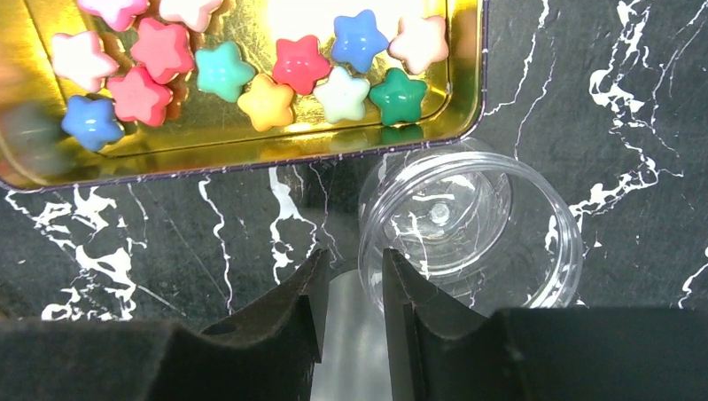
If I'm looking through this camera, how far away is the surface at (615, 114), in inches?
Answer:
approx. 7.2in
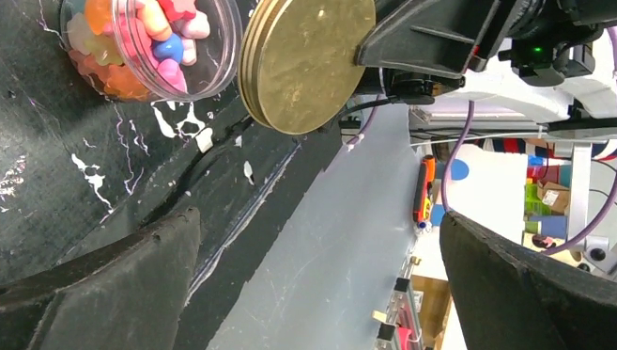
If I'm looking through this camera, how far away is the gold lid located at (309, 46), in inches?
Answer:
approx. 7.2in
